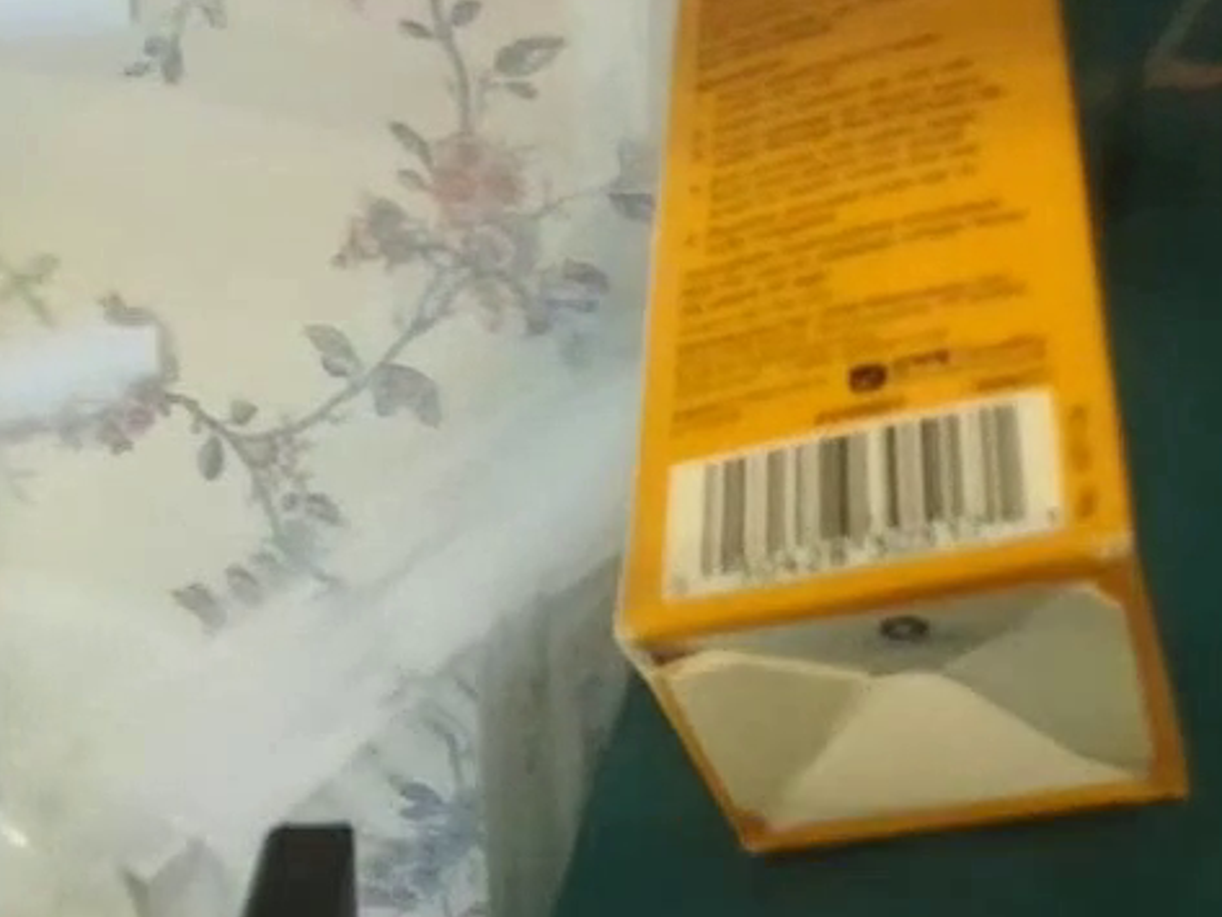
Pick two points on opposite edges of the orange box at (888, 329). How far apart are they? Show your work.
True span ≈ 4.7 cm
Opposite edges: (646, 367), (1098, 297)
Apparent span = √((1098 − 646)² + (367 − 297)²) = 457 px
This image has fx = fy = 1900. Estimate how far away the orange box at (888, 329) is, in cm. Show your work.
Depth = focal length × true span ÷ apparent span = 1900 × 4.7 ÷ 457 = 19.5 cm
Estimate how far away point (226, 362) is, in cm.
41.1
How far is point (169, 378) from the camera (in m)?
0.416
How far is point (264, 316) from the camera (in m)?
0.404
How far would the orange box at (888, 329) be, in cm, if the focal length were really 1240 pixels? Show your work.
Depth = focal length × true span ÷ apparent span = 1240 × 4.7 ÷ 457 = 12.8 cm
